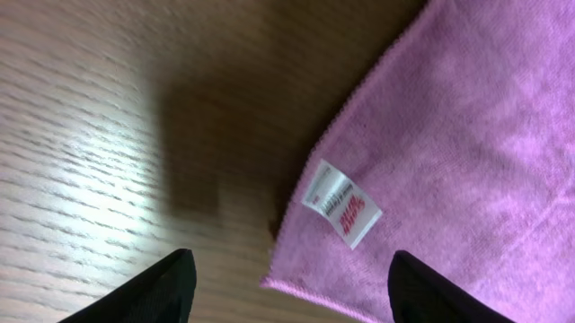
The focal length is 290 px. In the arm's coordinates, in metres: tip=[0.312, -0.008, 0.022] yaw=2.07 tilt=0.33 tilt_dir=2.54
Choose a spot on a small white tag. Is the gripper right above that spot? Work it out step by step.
Small white tag: pixel (334, 196)
Going straight down, the gripper lands at: (264, 216)
Offset right in the picture ≈ 0.030 m
Offset up in the picture ≈ 0.007 m
Picture right, in the arm's axes = (cos(yaw), sin(yaw)) = (cos(2.07), sin(2.07)) = (-0.479, 0.878)
Picture up, in the arm's axes = (-sin(yaw), cos(yaw)) = (-0.878, -0.479)
Move = offset right · picture right + offset up · picture up = 0.030 · (-0.479, 0.878) + 0.007 · (-0.878, -0.479) = (-0.021, 0.023) m
New position = tip + move = (0.312, -0.008) + (-0.021, 0.023) = (0.291, 0.015) m
Distance to move = √((-0.021)² + 0.023²) = 0.031 m
Lined up (within 0.02 m)? 0.031 ≥ 0.02, so no
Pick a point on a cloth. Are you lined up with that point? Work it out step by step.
Cloth: pixel (447, 137)
Going straight down, the gripper lands at: (264, 216)
Offset right in the picture ≈ 0.088 m
Offset up in the picture ≈ 0.030 m
Picture right, in the arm's axes = (cos(yaw), sin(yaw)) = (cos(2.07), sin(2.07)) = (-0.479, 0.878)
Picture up, in the arm's axes = (-sin(yaw), cos(yaw)) = (-0.878, -0.479)
Move = offset right · picture right + offset up · picture up = 0.088 · (-0.479, 0.878) + 0.030 · (-0.878, -0.479) = (-0.068, 0.063) m
New position = tip + move = (0.312, -0.008) + (-0.068, 0.063) = (0.244, 0.055) m
Distance to move = √((-0.068)² + 0.063²) = 0.093 m
Lined up (within 0.02 m)? 0.093 ≥ 0.02, so no
